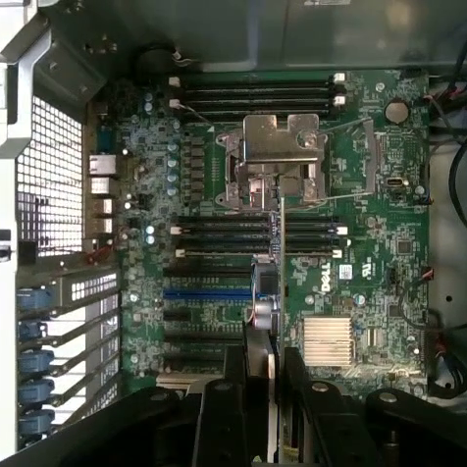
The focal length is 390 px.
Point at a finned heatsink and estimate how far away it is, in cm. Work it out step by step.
Location: (329, 341)
Opposite edges: (328, 316), (328, 367)
Size in the image = 367 - 316 = 51 px
Actual size ≈ 4.6 cm
Depth = focal length × actual size / size in the image = 390 × 4.6 / 51 = 35.2 cm
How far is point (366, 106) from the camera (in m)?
0.347
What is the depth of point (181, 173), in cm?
36.1
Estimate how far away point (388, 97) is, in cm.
34.5
